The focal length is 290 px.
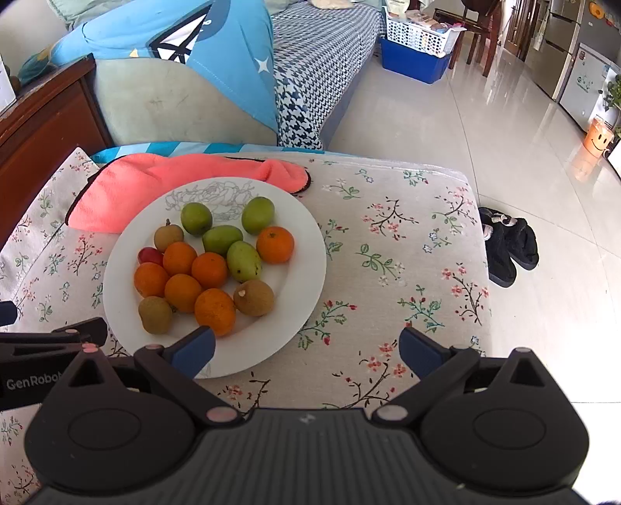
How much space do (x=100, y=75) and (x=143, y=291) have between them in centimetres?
39.3

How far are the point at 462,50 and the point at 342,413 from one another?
2909 millimetres

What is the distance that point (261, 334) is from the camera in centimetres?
20.4

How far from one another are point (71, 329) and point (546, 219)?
3.827 feet

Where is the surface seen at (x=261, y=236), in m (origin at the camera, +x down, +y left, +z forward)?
(-0.020, 0.036, 0.233)

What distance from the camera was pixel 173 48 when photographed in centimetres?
26.2

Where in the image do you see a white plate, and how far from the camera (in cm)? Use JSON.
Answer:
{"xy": [307, 249], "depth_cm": 24.6}

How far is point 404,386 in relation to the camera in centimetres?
19.2

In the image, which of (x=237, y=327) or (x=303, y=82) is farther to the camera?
(x=303, y=82)

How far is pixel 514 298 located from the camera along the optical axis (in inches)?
22.94

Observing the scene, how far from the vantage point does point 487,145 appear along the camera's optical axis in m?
0.96

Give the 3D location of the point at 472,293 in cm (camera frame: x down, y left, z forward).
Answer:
(3.0, -15.3, 23.4)

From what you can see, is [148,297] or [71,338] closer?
[71,338]

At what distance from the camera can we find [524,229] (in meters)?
0.60

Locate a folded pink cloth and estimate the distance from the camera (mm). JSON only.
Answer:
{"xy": [175, 175], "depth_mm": 295}

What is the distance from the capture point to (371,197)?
0.30 m

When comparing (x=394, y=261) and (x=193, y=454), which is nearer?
(x=193, y=454)

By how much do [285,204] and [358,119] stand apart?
909mm

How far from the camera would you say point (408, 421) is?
0.05 m
